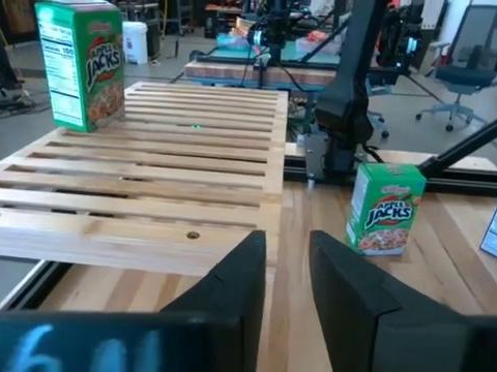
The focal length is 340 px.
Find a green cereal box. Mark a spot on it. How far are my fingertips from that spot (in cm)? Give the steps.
Where the fingertips would meet: pixel (292, 247), depth: about 11.0 cm
Green cereal box: pixel (388, 189), depth: about 41.2 cm
Forward = object depth - fingertip depth = 41.2 - 11.0 = 30.2 cm
Right of the fingertips: about 14.7 cm
Down from the fingertips: about -1.8 cm
Total distance = sqrt(forward^2 + right^2 + down^2) = sqrt(30.2^2 + 14.7^2 + (-1.8)^2) = 33.6 cm
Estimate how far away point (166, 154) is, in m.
0.328
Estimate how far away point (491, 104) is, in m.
3.797
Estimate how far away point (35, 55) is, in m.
4.971
